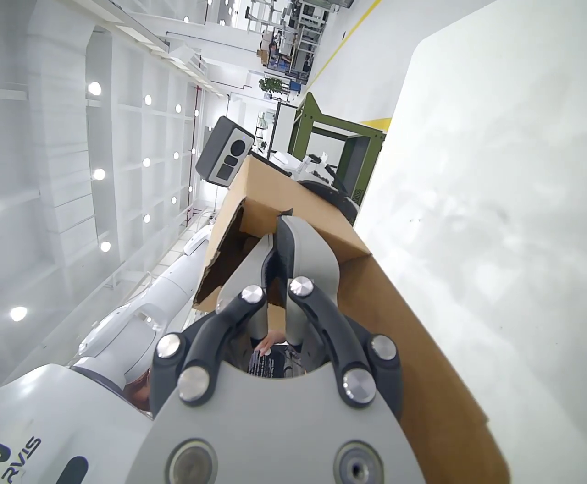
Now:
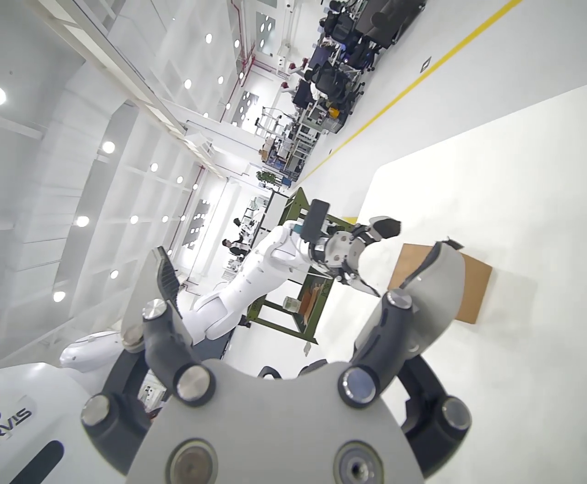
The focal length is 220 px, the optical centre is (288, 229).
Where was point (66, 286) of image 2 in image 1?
[108, 236]
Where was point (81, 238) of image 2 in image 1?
[105, 191]
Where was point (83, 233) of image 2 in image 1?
[105, 185]
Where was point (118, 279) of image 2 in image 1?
[152, 222]
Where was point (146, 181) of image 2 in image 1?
[145, 118]
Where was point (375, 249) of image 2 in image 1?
[413, 166]
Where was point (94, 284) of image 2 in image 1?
[133, 230]
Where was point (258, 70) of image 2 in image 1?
out of view
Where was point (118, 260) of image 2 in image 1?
[145, 204]
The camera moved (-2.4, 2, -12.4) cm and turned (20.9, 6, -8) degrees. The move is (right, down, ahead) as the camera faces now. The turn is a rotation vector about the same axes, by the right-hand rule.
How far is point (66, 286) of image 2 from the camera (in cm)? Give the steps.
In image 1: (108, 236)
Lens distortion: too large to triangulate
Depth by eye ≈ 358.0 cm
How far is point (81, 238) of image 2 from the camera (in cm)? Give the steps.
In image 1: (105, 191)
Lens distortion: too large to triangulate
Depth by eye ≈ 365.3 cm
